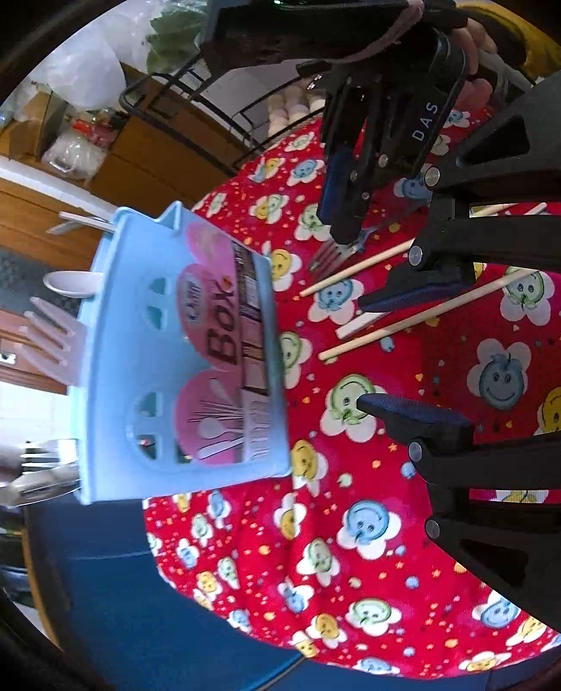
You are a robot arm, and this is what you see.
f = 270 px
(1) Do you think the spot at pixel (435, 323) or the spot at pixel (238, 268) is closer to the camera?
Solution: spot at pixel (435, 323)
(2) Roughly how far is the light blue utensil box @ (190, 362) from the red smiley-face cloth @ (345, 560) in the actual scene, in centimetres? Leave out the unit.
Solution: 15.0
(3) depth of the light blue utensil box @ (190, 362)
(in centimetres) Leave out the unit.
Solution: 12.5
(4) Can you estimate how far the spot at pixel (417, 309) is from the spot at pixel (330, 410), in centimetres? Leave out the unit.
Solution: 7.8
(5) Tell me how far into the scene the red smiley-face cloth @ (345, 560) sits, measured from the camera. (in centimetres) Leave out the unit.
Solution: 12.6
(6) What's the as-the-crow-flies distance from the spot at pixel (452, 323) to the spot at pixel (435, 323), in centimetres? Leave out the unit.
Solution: 1.0
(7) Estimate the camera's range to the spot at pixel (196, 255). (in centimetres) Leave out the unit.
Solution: 15.2
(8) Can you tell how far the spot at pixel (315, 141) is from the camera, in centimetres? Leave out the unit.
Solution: 22.9
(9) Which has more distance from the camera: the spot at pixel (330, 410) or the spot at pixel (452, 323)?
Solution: spot at pixel (330, 410)
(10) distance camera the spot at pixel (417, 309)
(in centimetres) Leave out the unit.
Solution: 14.2
